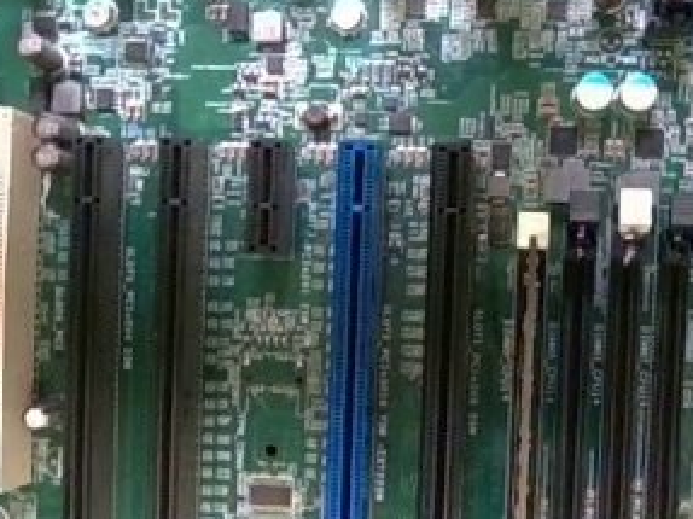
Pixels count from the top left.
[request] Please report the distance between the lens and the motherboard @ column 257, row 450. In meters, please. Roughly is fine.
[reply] Depth: 0.22 meters.
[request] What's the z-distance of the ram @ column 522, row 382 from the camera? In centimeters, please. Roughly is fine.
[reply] Approximately 21 centimeters.
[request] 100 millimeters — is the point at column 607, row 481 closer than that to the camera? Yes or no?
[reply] No.
